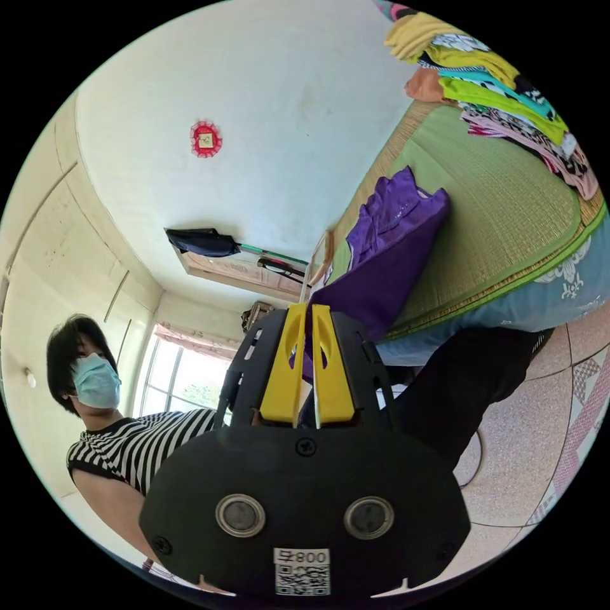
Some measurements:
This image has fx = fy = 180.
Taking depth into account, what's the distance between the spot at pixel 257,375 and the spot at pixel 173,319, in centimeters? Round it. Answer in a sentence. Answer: The distance from the spot at pixel 257,375 to the spot at pixel 173,319 is 398 centimeters.
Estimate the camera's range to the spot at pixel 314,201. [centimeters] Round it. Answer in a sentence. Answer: From the viewpoint of this photo, the spot at pixel 314,201 is 112 centimeters away.
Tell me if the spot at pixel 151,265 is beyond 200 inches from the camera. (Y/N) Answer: N.
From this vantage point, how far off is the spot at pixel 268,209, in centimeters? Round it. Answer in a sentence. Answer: Looking through the camera, the spot at pixel 268,209 is about 122 centimeters away.
